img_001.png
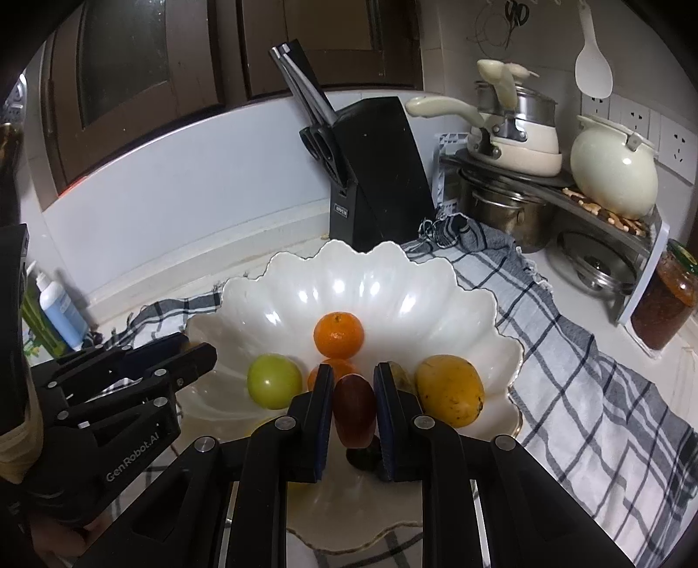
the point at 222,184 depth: 355 mm
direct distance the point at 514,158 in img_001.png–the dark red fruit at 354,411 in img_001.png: 405 mm
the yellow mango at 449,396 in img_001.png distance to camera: 171 mm
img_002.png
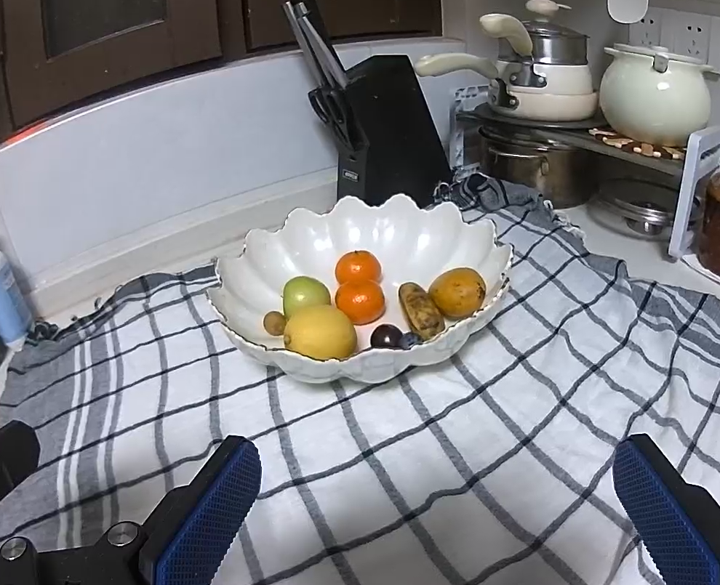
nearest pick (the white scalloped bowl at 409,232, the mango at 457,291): The mango
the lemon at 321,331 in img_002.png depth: 342 mm
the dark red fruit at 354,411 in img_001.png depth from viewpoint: 105 mm
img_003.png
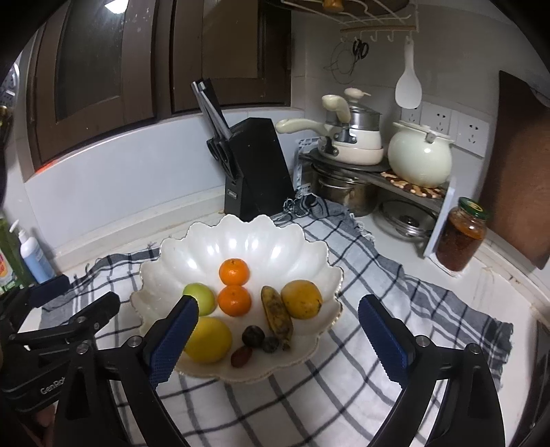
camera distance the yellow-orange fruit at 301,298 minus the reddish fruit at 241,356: 41 mm
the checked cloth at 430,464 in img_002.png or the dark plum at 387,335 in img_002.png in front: The checked cloth
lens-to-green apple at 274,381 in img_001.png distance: 199 mm
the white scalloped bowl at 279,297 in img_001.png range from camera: 291 mm
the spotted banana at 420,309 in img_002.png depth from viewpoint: 390 mm
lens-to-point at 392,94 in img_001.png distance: 381 mm
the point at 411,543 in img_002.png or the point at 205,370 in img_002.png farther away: The point at 205,370 in img_002.png
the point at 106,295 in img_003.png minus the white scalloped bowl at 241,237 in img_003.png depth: -259 mm
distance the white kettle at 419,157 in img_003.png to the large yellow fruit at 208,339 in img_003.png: 473 mm
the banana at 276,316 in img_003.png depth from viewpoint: 254 mm
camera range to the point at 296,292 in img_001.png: 296 mm
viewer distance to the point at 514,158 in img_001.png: 308 mm
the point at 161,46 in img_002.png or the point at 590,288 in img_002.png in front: The point at 590,288 in img_002.png
